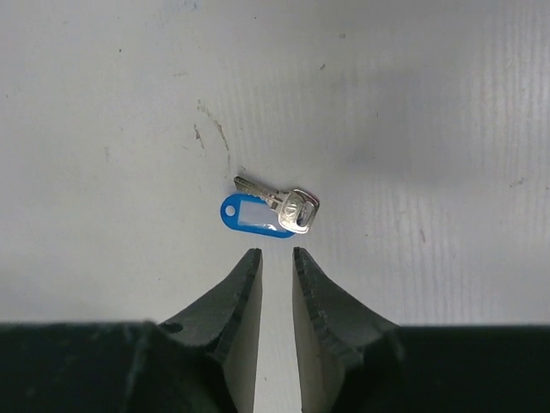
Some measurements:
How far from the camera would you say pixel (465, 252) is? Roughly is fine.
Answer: Approximately 0.19 m
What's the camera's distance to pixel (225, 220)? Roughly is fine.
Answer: Approximately 0.23 m
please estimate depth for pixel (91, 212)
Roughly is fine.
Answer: Approximately 0.29 m
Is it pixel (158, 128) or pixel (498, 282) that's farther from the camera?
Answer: Pixel (158, 128)
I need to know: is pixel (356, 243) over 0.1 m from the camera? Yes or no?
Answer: Yes
